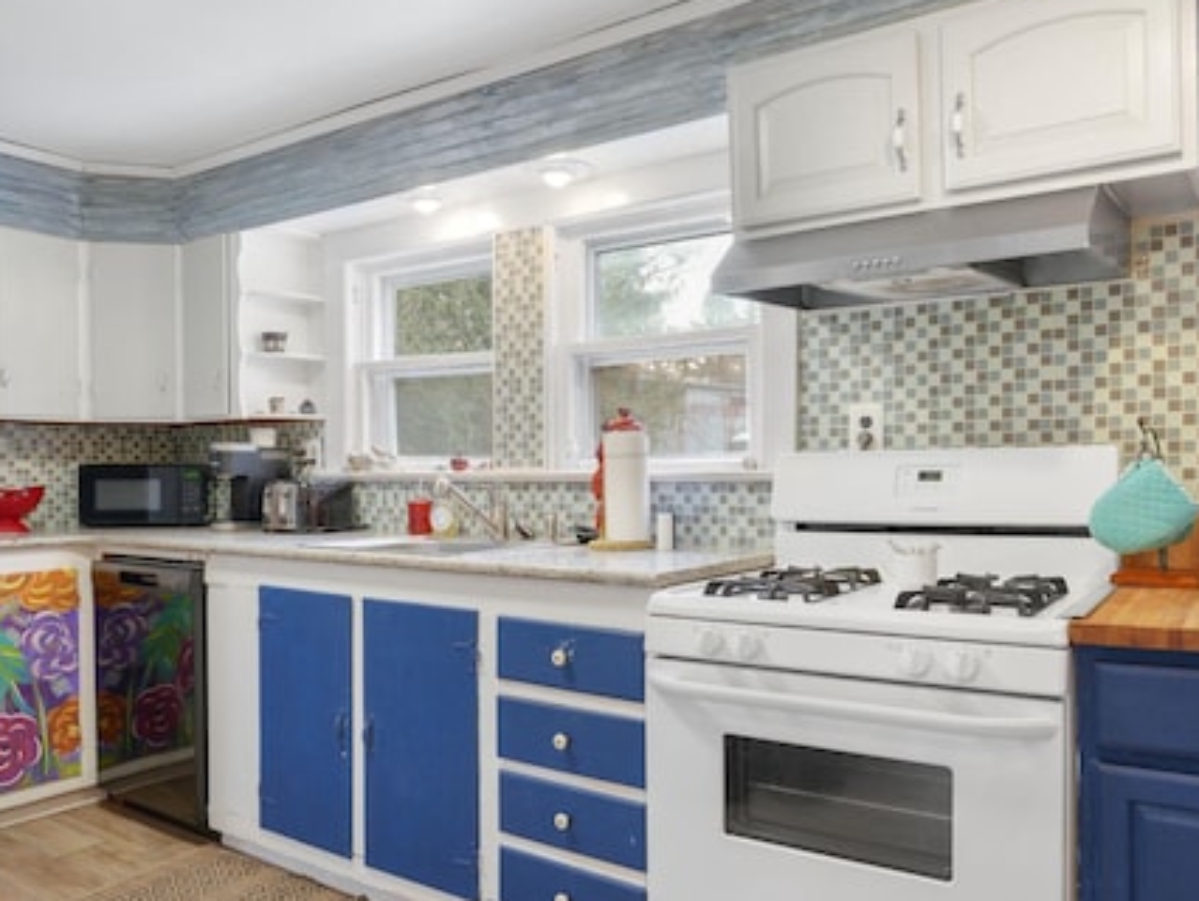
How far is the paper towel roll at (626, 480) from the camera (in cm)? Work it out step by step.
Edge pixels: (626, 431), (626, 545)
Actual size ≈ 31.2 cm
Size in pixels = 545 - 431 = 114 px
Focal length ≈ 990 px
Distance = focal length × actual size / size in pixels = 990 × 31.2 / 114 = 270.9 cm
